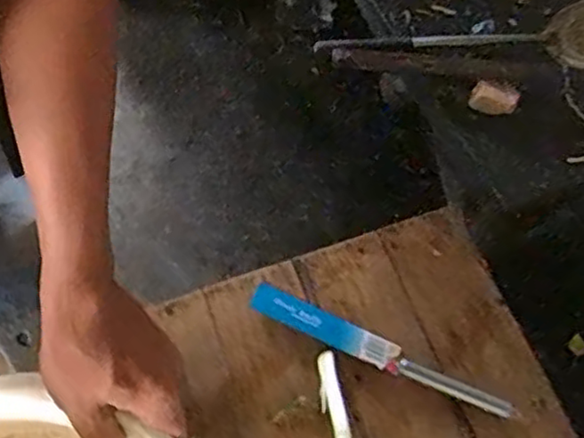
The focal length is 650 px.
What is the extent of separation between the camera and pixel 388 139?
47.36 inches

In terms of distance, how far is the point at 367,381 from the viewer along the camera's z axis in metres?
0.574

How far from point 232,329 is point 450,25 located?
72.7cm

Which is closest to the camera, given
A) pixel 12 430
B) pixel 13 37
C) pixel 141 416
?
pixel 13 37

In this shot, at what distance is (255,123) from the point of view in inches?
54.70

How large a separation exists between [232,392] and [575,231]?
3.708ft

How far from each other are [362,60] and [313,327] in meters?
0.715

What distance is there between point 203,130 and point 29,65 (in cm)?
100.6

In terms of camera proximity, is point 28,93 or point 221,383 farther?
point 221,383

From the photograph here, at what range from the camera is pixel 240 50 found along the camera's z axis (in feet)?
4.960

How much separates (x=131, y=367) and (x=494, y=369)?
1.081 feet

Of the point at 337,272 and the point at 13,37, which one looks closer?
the point at 13,37

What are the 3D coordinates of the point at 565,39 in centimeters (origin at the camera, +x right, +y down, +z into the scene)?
(39.7, -26.8, 98.6)

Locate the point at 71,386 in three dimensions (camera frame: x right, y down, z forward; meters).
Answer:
(-0.134, 0.101, 0.392)

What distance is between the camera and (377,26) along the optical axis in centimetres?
110.7

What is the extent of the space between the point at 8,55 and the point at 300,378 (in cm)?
35.0

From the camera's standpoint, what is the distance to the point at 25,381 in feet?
1.393

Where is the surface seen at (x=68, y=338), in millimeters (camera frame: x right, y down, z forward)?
(-137, 72, 390)

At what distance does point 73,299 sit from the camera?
392mm

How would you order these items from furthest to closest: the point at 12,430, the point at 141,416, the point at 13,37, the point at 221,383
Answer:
the point at 221,383 → the point at 12,430 → the point at 141,416 → the point at 13,37

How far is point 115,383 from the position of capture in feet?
1.302

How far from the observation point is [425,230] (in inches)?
24.88
